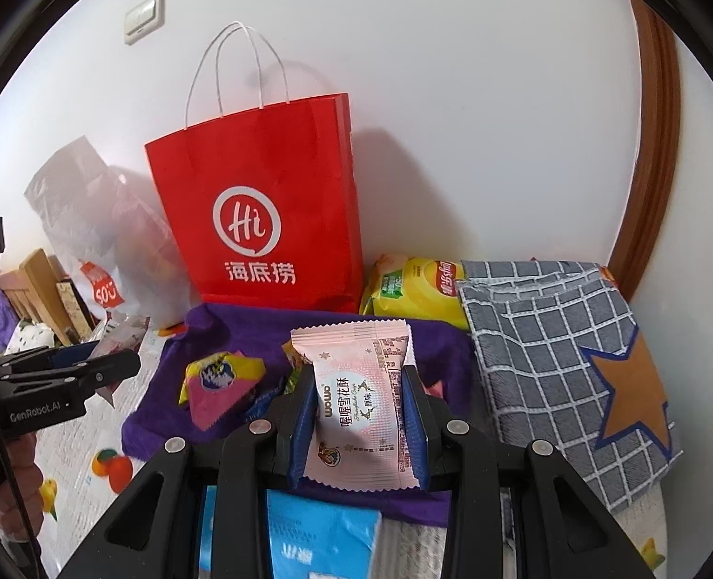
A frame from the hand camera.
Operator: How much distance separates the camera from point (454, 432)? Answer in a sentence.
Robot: In camera coordinates, point (454, 432) has a depth of 0.072m.
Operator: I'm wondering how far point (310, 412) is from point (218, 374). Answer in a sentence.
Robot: The Euclidean distance from point (218, 374) to point (310, 412) measures 0.199m.
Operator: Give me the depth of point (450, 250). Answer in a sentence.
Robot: Point (450, 250) lies at roughly 0.412m from the camera.
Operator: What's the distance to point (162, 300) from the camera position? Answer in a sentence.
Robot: The distance from the camera to point (162, 300) is 0.348m.
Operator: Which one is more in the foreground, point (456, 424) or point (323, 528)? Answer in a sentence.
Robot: Between point (456, 424) and point (323, 528), the one more in the foreground is point (456, 424).
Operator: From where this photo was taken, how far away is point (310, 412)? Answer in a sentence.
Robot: Relative to the camera, point (310, 412) sits at a depth of 0.093m.
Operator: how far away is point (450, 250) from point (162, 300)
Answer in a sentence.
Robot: Measured in 3D, the distance from point (162, 300) to point (450, 250) is 0.434m.
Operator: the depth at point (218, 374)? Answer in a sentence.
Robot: Point (218, 374) lies at roughly 0.249m from the camera.
